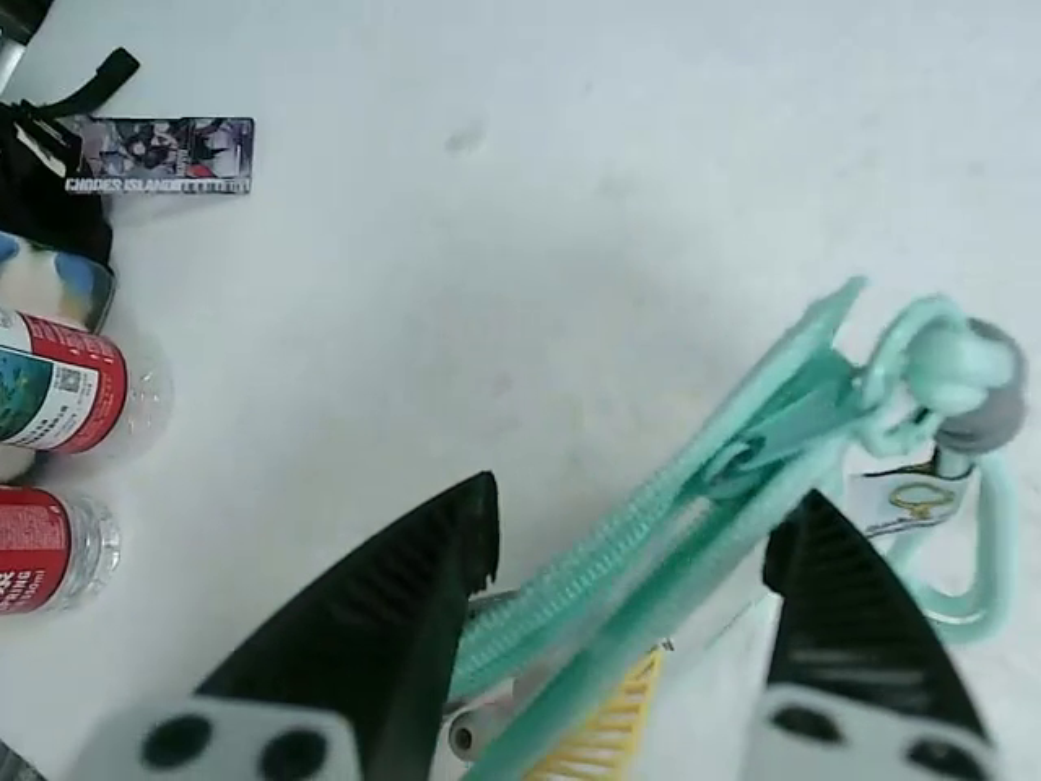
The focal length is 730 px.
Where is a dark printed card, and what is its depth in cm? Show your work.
Location: (189, 153)
Opposite edges: (82, 155), (251, 155)
Apparent span = 251 - 82 = 169 px
True span ≈ 9.7 cm
Depth = focal length · true span / apparent span = 730 · 9.7 / 169 = 41.9 cm
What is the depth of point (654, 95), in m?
0.376
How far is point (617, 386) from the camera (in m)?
0.342
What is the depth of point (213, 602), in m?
0.377
